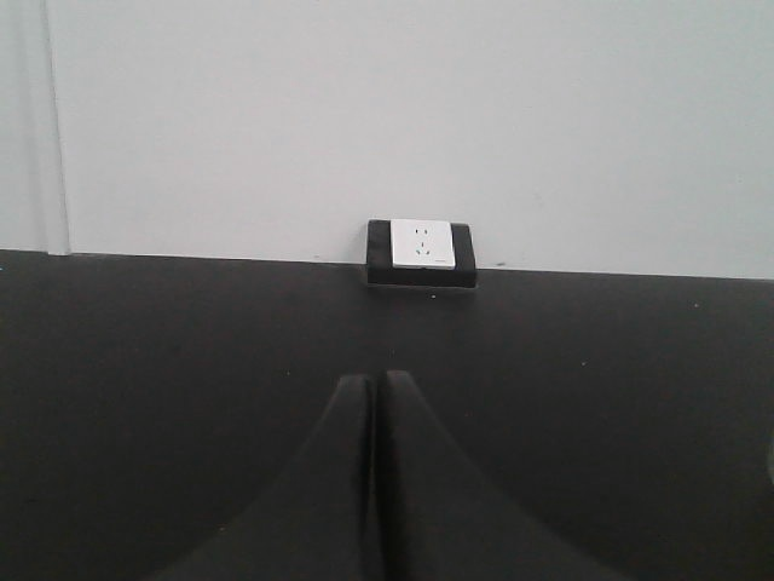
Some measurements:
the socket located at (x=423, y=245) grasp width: 8.4 centimeters
